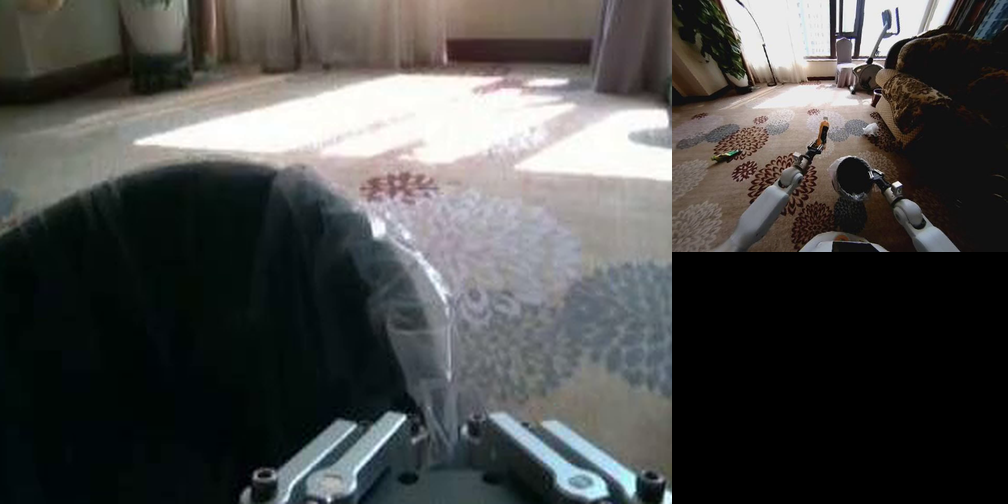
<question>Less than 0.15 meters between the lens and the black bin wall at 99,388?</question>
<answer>no</answer>
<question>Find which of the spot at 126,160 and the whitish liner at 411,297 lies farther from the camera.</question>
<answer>The spot at 126,160 is farther.</answer>
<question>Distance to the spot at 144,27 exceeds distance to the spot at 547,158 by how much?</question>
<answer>That's about 1.17 meters.</answer>
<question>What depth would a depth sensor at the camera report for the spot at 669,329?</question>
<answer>The camera is 0.91 meters from the spot at 669,329.</answer>
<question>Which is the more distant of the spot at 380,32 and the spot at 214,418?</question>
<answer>My answer is the spot at 380,32.</answer>
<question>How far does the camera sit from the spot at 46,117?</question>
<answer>That's 2.61 meters.</answer>
